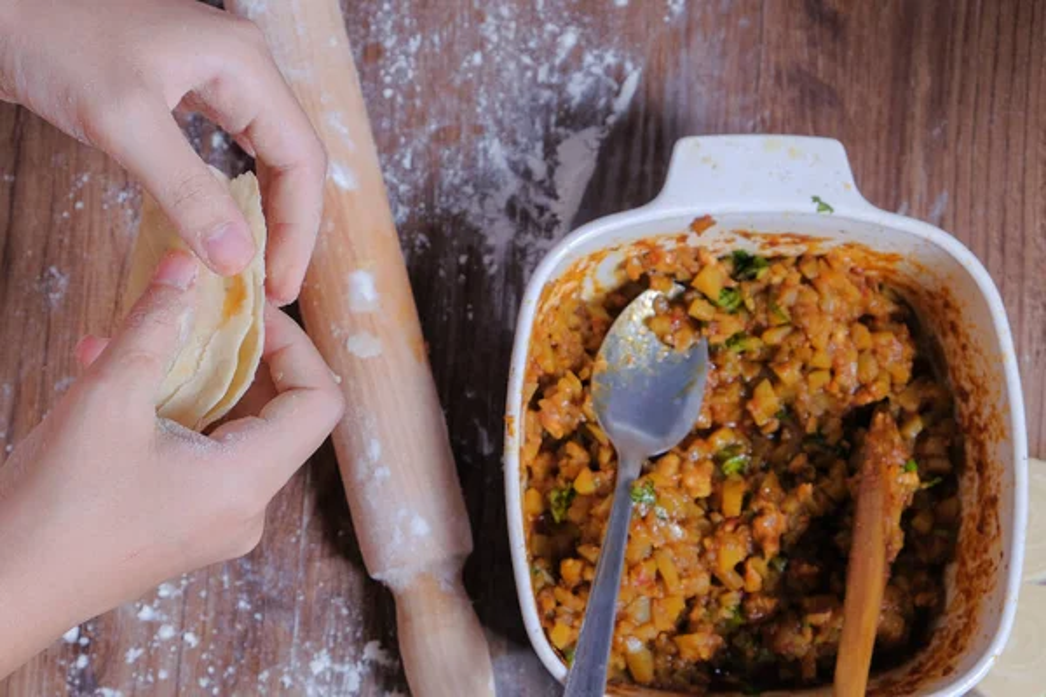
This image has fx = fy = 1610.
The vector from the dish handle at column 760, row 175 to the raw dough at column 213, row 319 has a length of 18.8 centimeters.
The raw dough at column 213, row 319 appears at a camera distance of 52.4 centimeters.
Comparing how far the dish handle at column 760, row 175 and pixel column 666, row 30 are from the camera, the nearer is the dish handle at column 760, row 175.
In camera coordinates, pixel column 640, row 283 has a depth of 58.7 centimeters.
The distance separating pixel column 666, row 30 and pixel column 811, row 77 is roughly 6.0 centimeters.
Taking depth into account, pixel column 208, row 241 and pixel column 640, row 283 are 17.5 centimeters apart.
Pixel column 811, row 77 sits 63.6 centimeters from the camera.
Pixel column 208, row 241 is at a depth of 47.6 centimeters.
